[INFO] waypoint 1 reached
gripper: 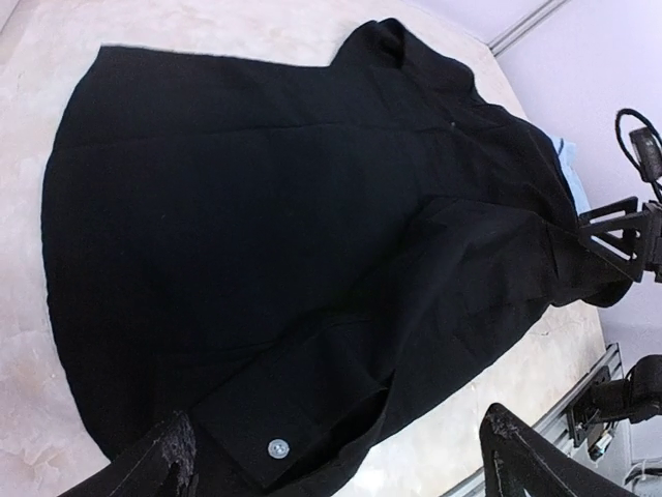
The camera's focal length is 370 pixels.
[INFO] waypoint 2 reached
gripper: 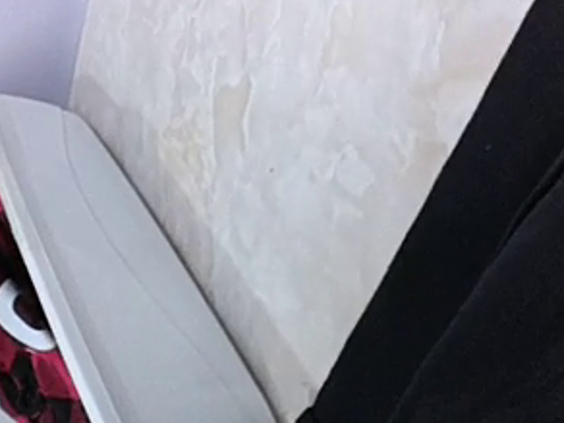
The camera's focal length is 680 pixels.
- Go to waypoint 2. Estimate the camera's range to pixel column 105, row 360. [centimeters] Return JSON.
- {"value_cm": 22.6}
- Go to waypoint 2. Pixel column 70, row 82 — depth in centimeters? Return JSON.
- {"value_cm": 47.3}
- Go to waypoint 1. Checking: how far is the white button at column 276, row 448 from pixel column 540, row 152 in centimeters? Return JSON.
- {"value_cm": 47.2}
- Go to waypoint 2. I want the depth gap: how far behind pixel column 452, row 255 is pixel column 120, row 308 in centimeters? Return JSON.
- {"value_cm": 7.1}
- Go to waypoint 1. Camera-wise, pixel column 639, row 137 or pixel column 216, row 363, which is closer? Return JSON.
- {"value": "pixel column 216, row 363"}
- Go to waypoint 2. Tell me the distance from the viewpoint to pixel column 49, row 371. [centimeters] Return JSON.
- {"value_cm": 33.0}
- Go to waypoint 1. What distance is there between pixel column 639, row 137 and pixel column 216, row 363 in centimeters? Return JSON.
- {"value_cm": 41.4}
